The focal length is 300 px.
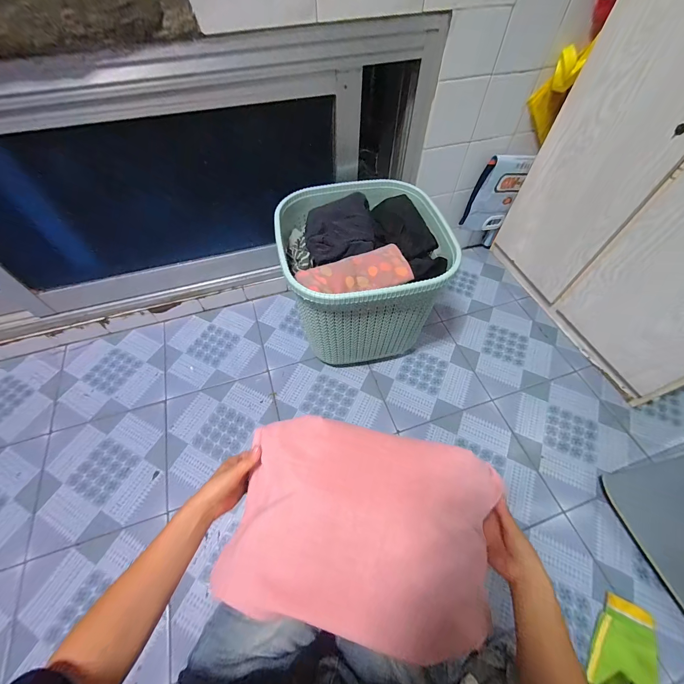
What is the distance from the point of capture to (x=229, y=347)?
965mm

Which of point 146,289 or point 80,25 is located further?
point 146,289

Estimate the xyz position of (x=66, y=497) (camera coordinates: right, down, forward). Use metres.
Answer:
(-0.664, 0.376, 0.730)

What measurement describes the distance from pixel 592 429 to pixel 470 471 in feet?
2.090

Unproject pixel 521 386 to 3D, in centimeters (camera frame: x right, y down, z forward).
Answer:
(53.4, 13.2, 89.7)

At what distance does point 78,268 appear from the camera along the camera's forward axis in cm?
85.2

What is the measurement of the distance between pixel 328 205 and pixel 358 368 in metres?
0.470

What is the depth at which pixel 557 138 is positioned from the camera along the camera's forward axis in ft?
2.741

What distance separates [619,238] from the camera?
767 millimetres

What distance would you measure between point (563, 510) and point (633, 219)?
719mm

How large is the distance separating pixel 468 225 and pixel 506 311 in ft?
1.094

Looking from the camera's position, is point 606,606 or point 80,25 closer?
point 80,25

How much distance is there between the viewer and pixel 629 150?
70.0 cm

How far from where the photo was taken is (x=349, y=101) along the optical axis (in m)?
0.707

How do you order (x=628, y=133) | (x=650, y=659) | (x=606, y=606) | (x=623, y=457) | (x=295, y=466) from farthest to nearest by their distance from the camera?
1. (x=623, y=457)
2. (x=628, y=133)
3. (x=606, y=606)
4. (x=650, y=659)
5. (x=295, y=466)

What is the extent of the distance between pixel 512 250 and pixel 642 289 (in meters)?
0.423

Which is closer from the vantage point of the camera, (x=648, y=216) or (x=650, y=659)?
(x=650, y=659)

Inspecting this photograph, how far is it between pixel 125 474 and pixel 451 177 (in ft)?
4.066

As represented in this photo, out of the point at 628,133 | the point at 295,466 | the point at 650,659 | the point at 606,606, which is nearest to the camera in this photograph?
the point at 295,466

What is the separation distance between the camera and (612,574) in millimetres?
660

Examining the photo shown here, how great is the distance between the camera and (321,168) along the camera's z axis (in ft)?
2.731

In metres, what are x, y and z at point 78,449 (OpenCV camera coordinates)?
(-0.685, 0.279, 0.785)

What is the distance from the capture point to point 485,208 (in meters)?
1.028
